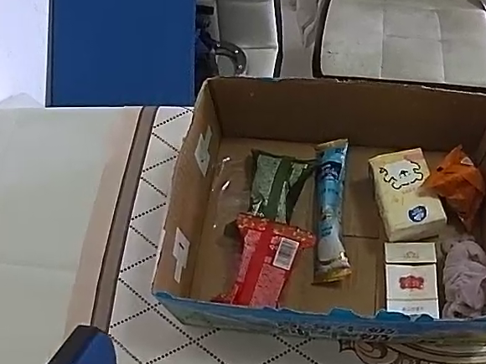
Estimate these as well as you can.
> What's the yellow tissue pack near x=402, y=194's width? Tell me briefly.
About 59 millimetres.
> Next: overall length of the yellow tissue pack near x=402, y=194. Tell me briefly.
104 millimetres, roughly.
> Of the white chair near x=400, y=31 and the cardboard box near x=229, y=148, which has the smaller depth? Answer in a sentence.
It's the cardboard box.
